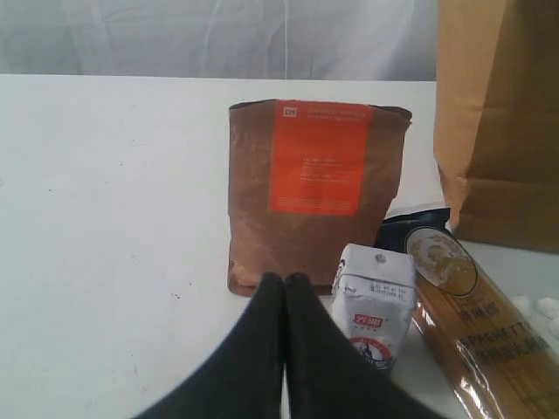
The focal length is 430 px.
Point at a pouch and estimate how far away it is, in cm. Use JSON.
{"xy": [315, 188], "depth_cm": 30.7}
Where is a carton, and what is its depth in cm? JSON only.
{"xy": [378, 300], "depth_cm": 24.9}
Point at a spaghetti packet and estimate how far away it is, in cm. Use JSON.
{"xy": [477, 323], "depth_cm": 32.6}
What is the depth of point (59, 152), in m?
0.530
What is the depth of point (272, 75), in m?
0.783
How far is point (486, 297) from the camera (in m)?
0.345
